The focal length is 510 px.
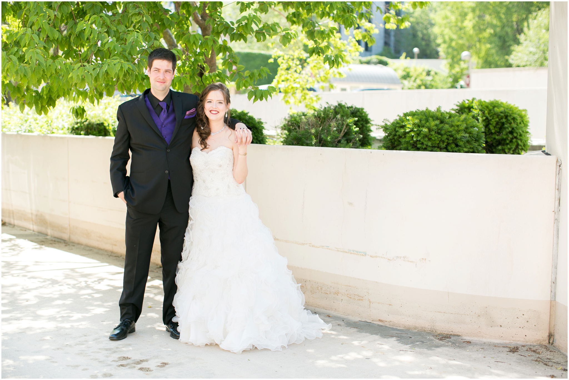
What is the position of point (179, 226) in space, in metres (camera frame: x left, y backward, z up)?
(0.86, -4.16, -0.30)

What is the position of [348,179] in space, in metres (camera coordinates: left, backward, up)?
(-0.58, -4.58, 0.09)

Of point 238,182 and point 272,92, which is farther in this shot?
point 272,92

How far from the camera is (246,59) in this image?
1315 inches

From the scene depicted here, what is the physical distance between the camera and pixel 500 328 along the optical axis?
13.3 feet

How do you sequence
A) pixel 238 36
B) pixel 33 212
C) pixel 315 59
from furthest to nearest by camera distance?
1. pixel 315 59
2. pixel 33 212
3. pixel 238 36

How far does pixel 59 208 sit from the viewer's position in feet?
25.3

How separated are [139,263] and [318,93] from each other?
11020mm

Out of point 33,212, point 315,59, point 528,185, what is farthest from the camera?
point 315,59

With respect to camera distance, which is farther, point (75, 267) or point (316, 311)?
point (75, 267)

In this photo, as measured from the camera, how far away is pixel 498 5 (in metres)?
35.8

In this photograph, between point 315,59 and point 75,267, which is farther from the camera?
point 315,59

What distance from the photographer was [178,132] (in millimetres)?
4020

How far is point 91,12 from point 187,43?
1.03 meters

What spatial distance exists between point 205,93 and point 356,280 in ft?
6.93

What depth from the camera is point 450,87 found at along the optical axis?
124 feet

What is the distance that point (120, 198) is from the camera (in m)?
3.96

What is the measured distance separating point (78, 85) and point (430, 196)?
3.39m

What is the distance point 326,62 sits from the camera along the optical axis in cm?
646

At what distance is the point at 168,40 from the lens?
689 centimetres

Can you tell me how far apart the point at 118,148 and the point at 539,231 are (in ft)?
11.0

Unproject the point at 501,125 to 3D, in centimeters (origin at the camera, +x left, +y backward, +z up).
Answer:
(-288, -676, 86)

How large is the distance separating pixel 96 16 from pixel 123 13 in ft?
1.90
